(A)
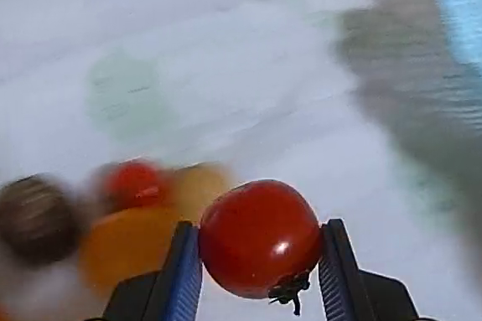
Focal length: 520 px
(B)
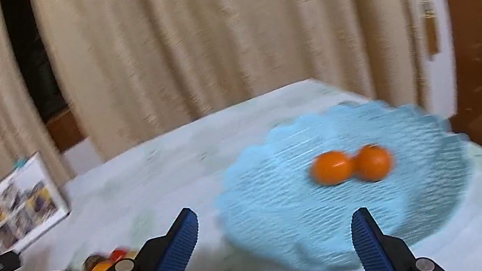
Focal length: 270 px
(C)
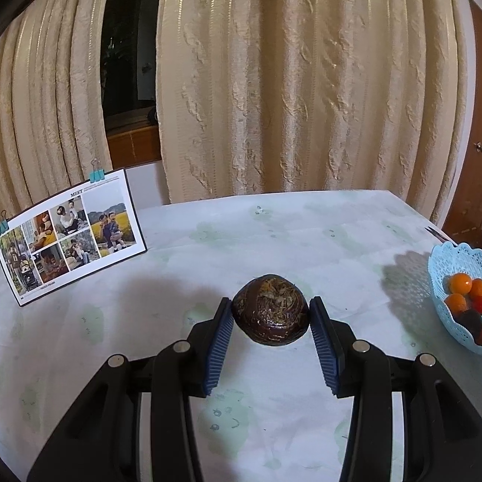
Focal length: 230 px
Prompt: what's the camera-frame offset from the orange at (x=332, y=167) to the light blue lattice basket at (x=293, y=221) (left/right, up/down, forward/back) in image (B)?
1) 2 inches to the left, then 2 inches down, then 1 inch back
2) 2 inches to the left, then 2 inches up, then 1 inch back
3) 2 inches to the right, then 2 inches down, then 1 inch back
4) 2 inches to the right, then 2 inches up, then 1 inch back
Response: 1

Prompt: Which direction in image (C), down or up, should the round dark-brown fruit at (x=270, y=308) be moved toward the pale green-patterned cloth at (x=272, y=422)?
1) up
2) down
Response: 2

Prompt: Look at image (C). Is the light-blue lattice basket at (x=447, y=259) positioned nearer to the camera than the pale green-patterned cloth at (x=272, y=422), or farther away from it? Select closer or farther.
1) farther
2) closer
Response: 1

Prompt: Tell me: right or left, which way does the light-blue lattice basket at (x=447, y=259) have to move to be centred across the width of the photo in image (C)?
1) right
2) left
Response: 2

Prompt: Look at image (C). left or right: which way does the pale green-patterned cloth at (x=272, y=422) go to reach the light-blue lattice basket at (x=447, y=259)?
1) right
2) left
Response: 1

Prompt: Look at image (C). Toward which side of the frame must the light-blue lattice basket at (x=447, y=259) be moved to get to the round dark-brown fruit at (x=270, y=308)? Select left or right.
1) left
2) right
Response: 1

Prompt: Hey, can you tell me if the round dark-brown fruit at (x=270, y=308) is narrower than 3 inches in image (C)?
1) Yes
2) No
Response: 1

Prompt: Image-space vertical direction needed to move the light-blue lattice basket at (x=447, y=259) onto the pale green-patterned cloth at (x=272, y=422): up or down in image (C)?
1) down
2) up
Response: 1

